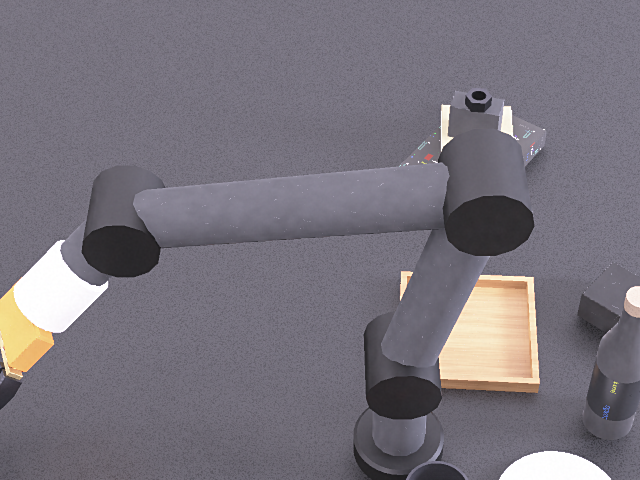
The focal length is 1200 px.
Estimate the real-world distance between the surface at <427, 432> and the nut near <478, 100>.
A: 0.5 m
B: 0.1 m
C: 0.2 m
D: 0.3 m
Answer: A
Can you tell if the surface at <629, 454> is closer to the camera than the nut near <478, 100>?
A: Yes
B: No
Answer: A
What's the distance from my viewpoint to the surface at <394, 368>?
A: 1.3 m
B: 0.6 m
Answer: A
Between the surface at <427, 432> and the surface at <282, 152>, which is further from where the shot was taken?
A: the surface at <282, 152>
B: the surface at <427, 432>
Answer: A
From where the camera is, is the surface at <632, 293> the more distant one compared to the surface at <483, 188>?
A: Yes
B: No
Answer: A
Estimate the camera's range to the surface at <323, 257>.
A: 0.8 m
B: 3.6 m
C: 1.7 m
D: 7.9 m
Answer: C
